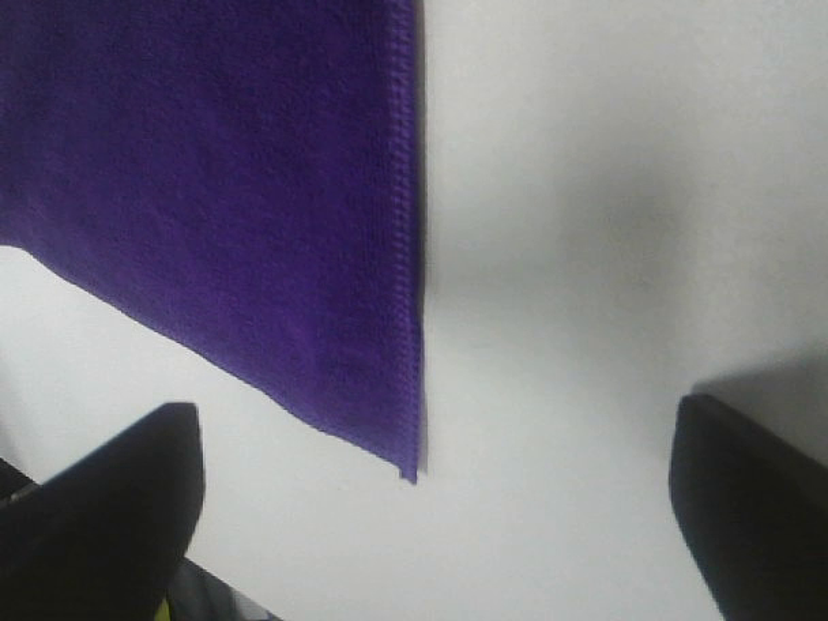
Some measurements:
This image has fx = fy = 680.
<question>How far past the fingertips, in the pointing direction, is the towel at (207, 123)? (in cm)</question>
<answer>5.9 cm.</answer>
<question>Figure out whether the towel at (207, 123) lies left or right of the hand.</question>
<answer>It's left for the towel at (207, 123).</answer>
